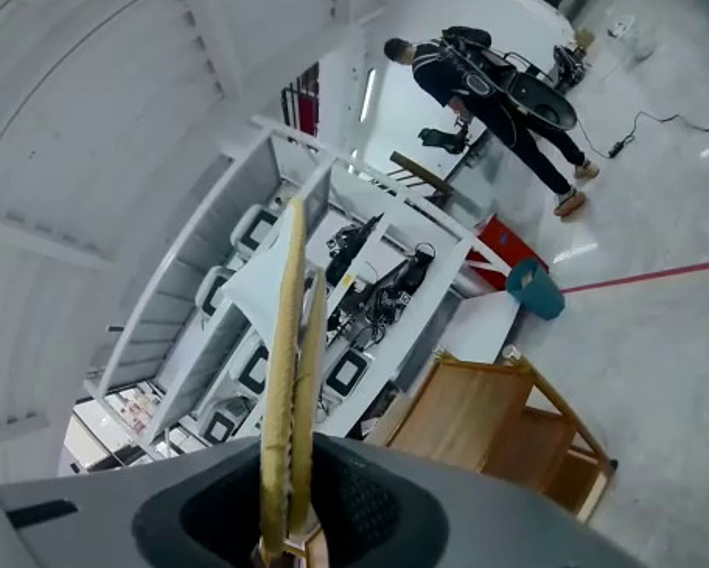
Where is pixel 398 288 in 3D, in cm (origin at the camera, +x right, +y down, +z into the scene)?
(27.1, 2.6, 147.0)

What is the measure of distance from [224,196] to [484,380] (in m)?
1.424

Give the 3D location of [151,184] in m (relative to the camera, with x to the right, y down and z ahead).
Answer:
(-1.647, -0.937, 1.497)

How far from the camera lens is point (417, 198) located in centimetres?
124.7

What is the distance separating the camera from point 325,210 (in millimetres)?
1795

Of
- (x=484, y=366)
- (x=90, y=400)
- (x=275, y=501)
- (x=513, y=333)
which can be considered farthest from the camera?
(x=90, y=400)

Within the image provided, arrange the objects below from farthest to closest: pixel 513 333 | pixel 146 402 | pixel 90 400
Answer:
pixel 90 400
pixel 513 333
pixel 146 402

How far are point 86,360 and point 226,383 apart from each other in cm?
154.9

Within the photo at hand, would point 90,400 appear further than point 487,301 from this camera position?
Yes

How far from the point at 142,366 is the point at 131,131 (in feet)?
5.734

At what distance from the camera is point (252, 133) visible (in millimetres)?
1777

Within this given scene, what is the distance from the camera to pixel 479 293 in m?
1.681

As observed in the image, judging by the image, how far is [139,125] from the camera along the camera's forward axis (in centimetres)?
115.7

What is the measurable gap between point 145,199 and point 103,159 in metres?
0.509

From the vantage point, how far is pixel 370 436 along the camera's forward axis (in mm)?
1003

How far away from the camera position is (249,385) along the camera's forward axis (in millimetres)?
1019

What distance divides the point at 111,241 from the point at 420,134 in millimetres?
4736

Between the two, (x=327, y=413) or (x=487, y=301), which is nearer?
(x=327, y=413)

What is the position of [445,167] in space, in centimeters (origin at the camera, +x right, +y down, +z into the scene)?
(189.3, -236.3, 470.8)

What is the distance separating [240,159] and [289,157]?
0.592 metres

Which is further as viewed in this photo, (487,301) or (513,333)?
(487,301)

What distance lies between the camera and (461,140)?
3.879m

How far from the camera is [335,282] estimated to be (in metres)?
1.398
